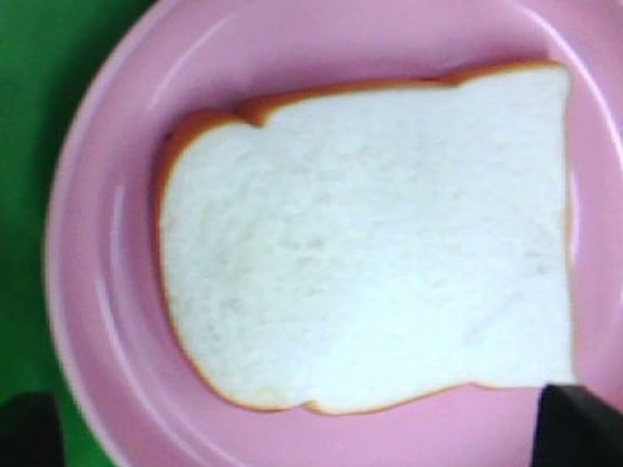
I'd like the distance from the camera to the surface at (14, 418). I need it in cm. Digits only.
10.5
How far does the camera sit from the surface at (372, 121) (cm)? Digits only.
24.3
Check: the surface at (123, 185) nearer than 10 cm to camera?
No
